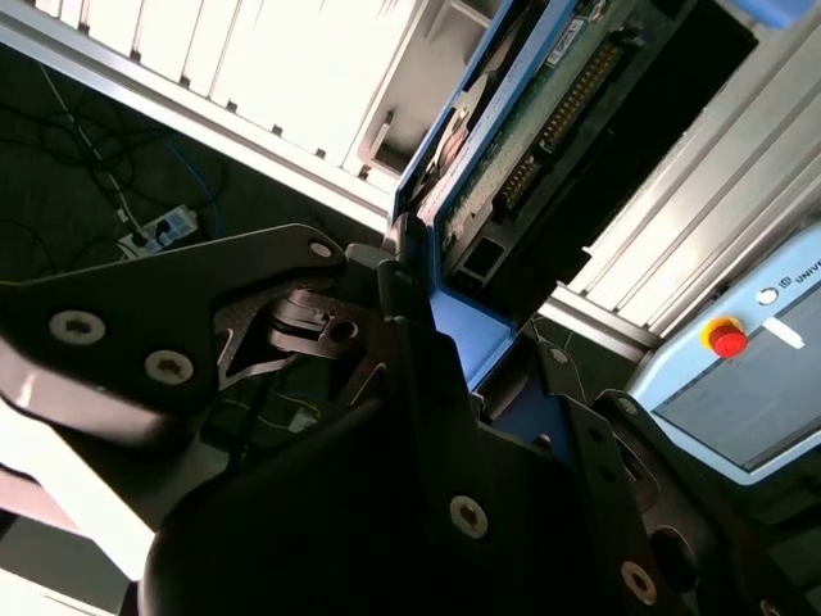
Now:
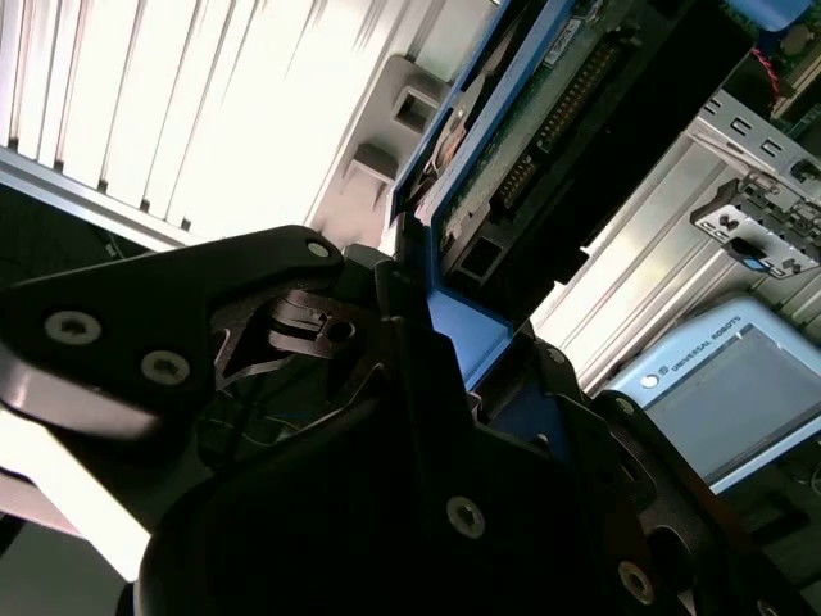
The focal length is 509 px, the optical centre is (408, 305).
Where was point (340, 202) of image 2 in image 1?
[418, 70]
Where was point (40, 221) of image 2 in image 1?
[47, 184]
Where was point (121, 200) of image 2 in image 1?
[157, 72]
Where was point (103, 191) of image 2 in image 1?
[136, 61]
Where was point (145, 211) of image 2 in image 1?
[185, 86]
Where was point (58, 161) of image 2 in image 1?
[83, 24]
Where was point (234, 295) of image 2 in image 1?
on the gripper
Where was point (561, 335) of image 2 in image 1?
[660, 246]
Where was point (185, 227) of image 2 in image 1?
[231, 109]
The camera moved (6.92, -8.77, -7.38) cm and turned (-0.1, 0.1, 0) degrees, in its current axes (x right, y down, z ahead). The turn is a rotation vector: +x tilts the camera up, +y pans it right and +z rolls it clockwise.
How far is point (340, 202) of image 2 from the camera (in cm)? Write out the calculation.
Same point in image 1: (418, 70)
Lens distortion: small
Corrected for the turn = (418, 70) rotated by (0.1, -0.1, 0) degrees = (417, 69)
Shift in y = 69 − 202 = -133 px
Pixels from centre = 69 − 305 = -236 px
Depth = (focal length × move down − pixels from centre × move ahead) ÷ shift = (509 × (-8.77) − (-236) × (-7.38)) ÷ (-133) = (-4463.93 − 1741.68) ÷ (-133) = -6205.61 ÷ (-133) = 46.7 cm
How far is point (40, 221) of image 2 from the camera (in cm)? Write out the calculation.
Same point in image 1: (47, 184)
Lens distortion: small
Corrected for the turn = (47, 184) rotated by (0.1, -0.1, 0) degrees = (46, 183)
Shift in y = 183 − 221 = -38 px
Pixels from centre = 183 − 305 = -122 px
Depth = (focal length × move down − pixels from centre × move ahead) ÷ shift = (509 × (-8.77) − (-122) × (-7.38)) ÷ (-38) = (-4463.93 − 900.36) ÷ (-38) = -5364.29 ÷ (-38) = 141.2 cm
